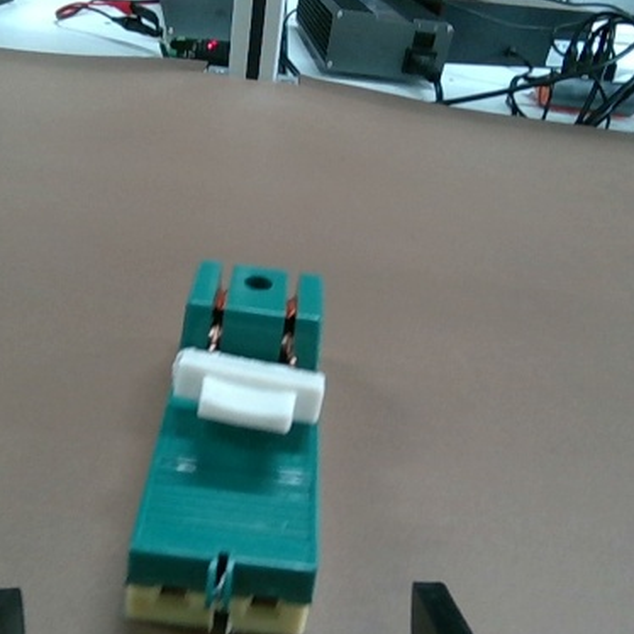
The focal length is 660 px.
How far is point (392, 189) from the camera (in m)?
0.40
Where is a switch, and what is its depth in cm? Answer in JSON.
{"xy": [233, 465], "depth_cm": 16.3}
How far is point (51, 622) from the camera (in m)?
0.15
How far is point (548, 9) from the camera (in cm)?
71.9
